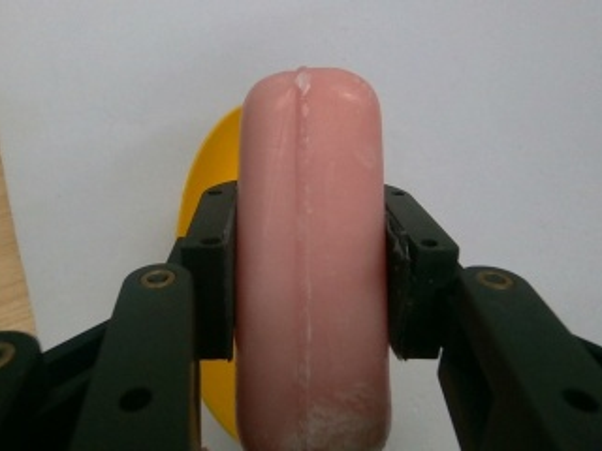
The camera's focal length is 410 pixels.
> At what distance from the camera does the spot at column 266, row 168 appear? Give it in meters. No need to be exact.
0.07
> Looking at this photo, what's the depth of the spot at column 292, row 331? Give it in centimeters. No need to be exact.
7
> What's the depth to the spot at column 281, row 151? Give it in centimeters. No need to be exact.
7
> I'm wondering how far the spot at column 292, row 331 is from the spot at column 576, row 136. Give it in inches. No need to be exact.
9
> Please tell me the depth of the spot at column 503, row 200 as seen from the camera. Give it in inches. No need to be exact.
9
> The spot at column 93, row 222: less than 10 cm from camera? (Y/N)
N
